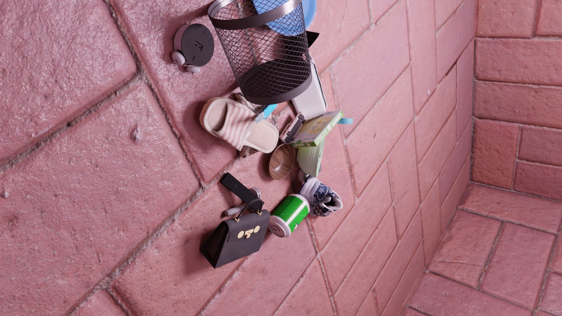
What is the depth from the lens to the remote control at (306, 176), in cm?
141.9
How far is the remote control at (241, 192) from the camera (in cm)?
113.5
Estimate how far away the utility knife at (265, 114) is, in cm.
108.0
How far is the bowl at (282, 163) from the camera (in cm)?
125.8
